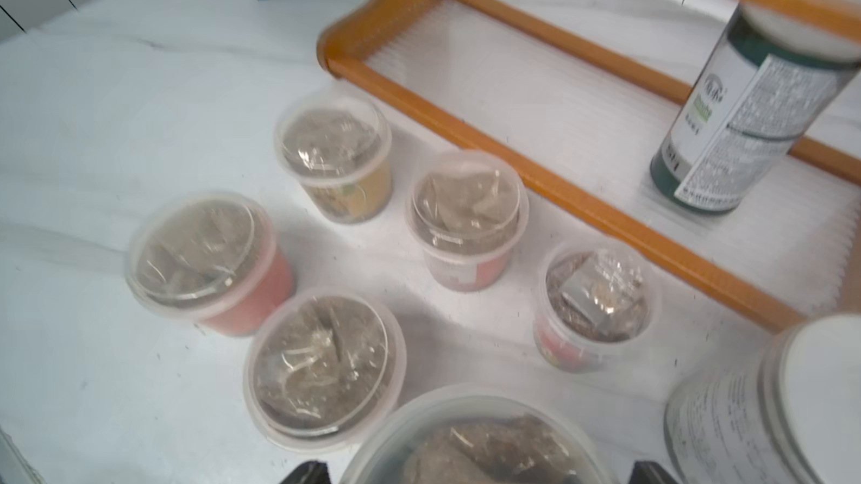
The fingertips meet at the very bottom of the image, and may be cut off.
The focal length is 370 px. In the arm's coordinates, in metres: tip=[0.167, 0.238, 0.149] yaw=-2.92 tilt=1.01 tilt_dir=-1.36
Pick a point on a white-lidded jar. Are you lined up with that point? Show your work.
White-lidded jar: pixel (843, 439)
Spot straight below the gripper: (482, 481)
Error right in the picture ~ 0.138 m
Error up in the picture ~ 0.017 m
Picture right, in the arm's axes = (cos(yaw), sin(yaw)) = (cos(-2.92), sin(-2.92)) = (-0.976, -0.220)
Picture up, in the arm's axes = (-sin(yaw), cos(yaw)) = (0.220, -0.976)
Move = error right * picture right + error up * picture up = 0.138 * (-0.976, -0.220) + 0.017 * (0.220, -0.976) = (-0.131, -0.047) m
Goal = tip + move = (0.167, 0.238) + (-0.131, -0.047) = (0.036, 0.191) m
Length of the move = sqrt((-0.131)**2 + (-0.047)**2) = 0.139 m
Lined up (within 0.02 m)? 0.139 >= 0.02, so no
